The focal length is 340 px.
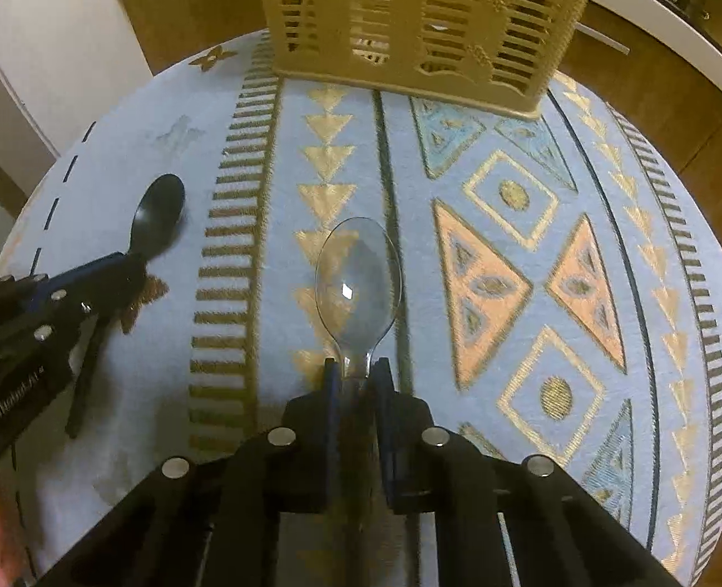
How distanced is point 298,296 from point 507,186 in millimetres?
120

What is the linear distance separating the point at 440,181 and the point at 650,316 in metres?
0.140

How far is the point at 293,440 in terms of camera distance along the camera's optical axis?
7.8 centimetres

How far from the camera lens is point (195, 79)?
20.4 cm

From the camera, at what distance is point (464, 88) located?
17.5cm

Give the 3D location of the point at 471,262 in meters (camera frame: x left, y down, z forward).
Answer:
(-0.049, -0.014, 0.147)

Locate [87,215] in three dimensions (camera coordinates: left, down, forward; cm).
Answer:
(17.4, -4.9, 16.2)

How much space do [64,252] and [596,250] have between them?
311 millimetres

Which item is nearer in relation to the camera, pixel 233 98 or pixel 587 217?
pixel 587 217

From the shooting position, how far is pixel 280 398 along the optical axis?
128 millimetres

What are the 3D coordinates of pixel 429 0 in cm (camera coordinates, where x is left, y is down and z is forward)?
(-3.6, -14.9, 12.4)

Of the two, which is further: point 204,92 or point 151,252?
point 204,92

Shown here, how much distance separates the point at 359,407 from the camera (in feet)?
0.413

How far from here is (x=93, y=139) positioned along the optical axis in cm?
18.9

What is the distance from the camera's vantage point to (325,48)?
0.560ft

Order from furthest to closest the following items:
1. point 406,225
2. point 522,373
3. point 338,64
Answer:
point 338,64 > point 406,225 > point 522,373

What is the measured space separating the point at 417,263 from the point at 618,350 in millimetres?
111

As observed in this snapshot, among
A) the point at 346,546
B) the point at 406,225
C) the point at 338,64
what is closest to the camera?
the point at 346,546

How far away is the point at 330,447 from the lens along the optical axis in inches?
3.07

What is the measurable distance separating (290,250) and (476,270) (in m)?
0.084

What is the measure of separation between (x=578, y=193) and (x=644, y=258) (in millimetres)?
57

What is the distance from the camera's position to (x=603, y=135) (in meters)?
0.182

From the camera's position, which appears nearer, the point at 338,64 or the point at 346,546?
the point at 346,546
